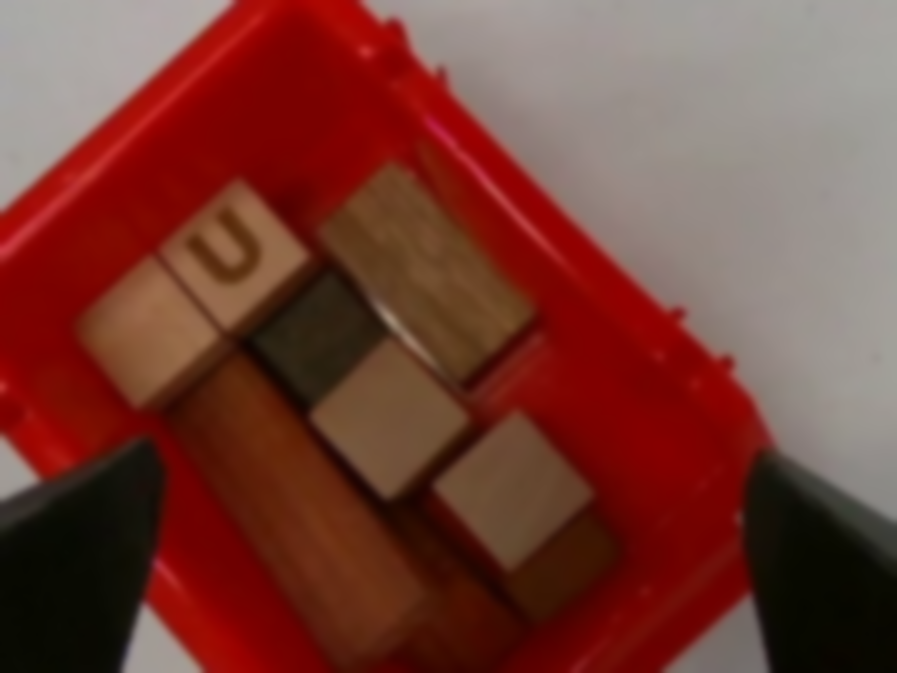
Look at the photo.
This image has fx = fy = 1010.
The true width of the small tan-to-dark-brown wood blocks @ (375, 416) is 31 millimeters.
